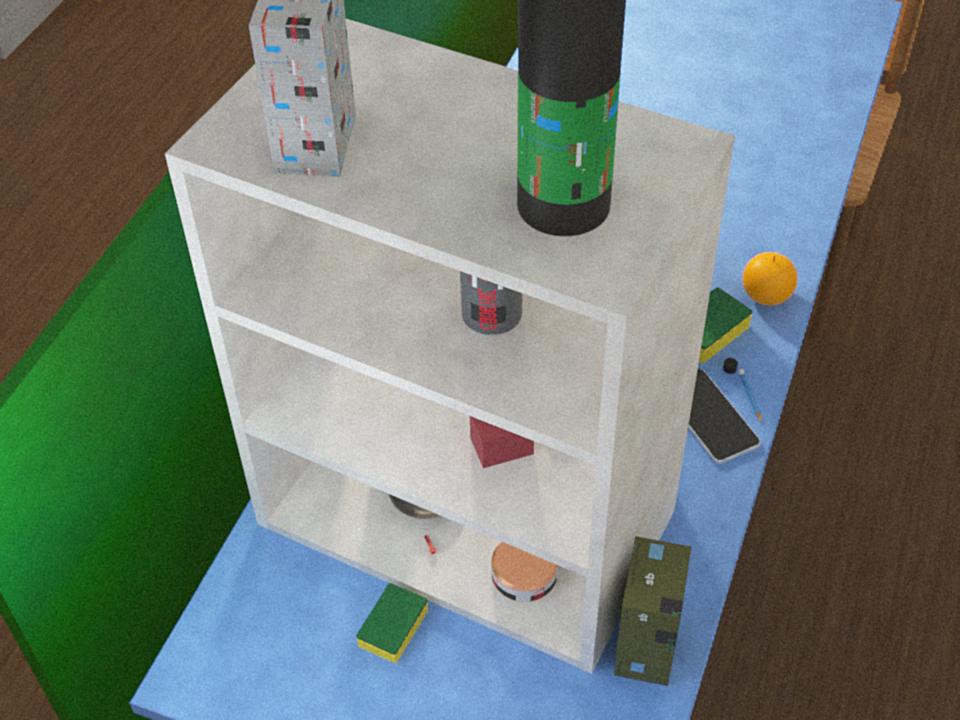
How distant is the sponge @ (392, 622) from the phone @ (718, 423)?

0.55 m

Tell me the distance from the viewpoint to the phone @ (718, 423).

1.91 m

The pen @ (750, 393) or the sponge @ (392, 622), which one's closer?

the sponge

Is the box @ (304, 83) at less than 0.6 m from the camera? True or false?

false

